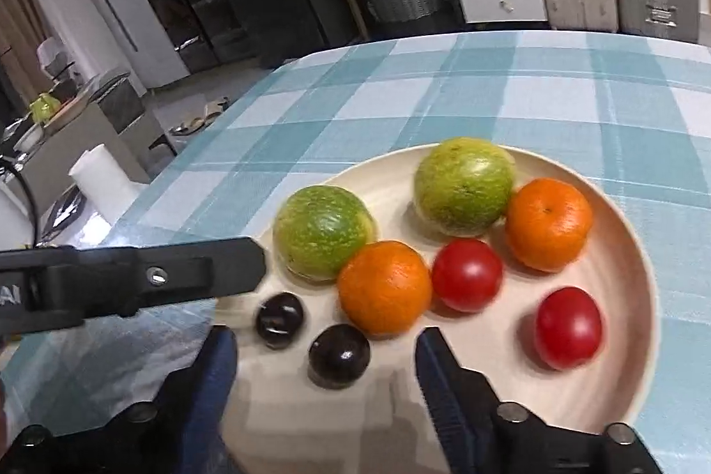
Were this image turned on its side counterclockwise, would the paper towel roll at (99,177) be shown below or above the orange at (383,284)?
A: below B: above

A: below

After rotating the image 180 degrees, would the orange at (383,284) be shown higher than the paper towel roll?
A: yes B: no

A: yes

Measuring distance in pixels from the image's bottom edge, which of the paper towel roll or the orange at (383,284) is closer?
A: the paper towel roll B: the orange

B: the orange

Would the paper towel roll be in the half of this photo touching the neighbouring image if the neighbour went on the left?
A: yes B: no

A: yes

